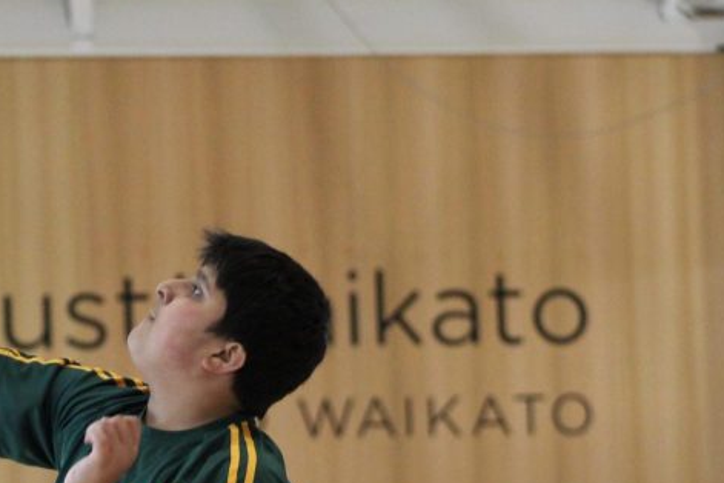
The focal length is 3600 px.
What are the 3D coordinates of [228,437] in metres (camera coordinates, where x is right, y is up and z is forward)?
(-0.23, -0.33, 6.12)

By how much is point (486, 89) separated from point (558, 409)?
1572mm

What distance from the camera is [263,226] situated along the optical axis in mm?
16905

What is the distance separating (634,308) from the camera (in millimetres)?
17198

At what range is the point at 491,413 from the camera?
16955mm

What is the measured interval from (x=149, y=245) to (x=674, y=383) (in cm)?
259

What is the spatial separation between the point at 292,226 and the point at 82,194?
1.00 m

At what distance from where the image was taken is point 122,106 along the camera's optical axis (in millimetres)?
16826

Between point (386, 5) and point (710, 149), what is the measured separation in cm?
171

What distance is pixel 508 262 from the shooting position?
17112 millimetres

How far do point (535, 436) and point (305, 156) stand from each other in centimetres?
171

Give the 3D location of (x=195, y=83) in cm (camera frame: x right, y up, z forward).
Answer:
(-78, 74, 1696)

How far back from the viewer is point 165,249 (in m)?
16.8

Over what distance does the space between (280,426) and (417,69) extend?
185 centimetres

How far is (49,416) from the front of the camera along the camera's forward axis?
6.55 meters

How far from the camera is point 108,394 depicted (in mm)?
6531

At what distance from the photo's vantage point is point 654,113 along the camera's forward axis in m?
17.4

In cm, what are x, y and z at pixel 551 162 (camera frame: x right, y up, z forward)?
(90, 38, 1724)
